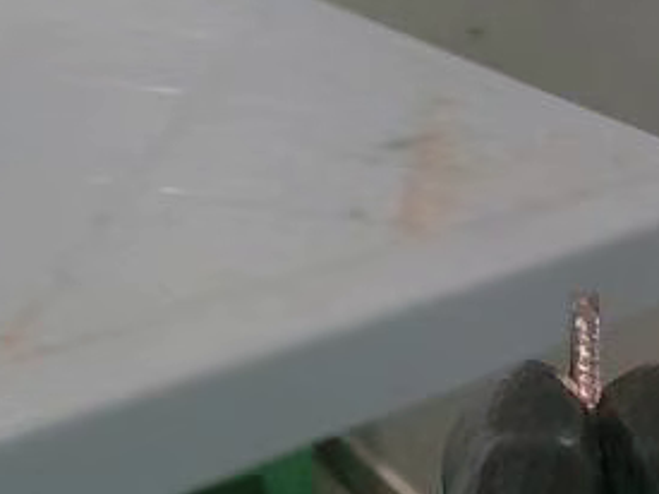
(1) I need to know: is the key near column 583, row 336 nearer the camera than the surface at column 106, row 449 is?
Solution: Yes
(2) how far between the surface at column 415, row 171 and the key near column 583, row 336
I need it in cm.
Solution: Close to 30.7 cm.
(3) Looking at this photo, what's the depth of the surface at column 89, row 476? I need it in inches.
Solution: Roughly 11.0 in from the viewpoint.
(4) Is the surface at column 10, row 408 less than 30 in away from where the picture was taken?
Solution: Yes
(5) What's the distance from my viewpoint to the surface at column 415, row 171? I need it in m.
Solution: It's roughly 0.413 m from the lens.
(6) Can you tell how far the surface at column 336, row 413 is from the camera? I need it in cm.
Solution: It's roughly 31.3 cm from the lens.
